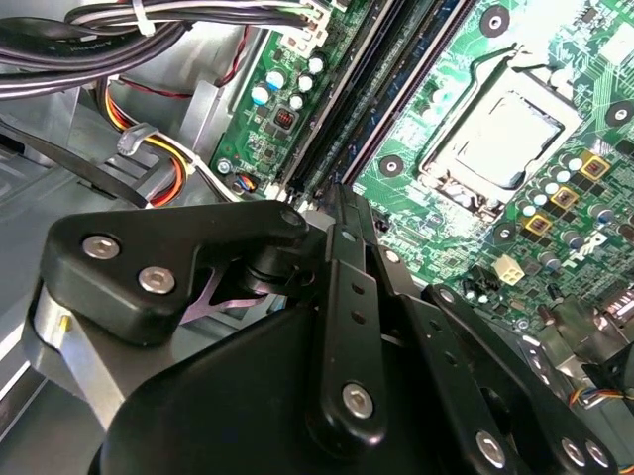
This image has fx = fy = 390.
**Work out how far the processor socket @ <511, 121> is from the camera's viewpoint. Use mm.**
The processor socket @ <511, 121> sits about 179 mm away.

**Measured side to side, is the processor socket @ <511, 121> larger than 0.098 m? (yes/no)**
No.

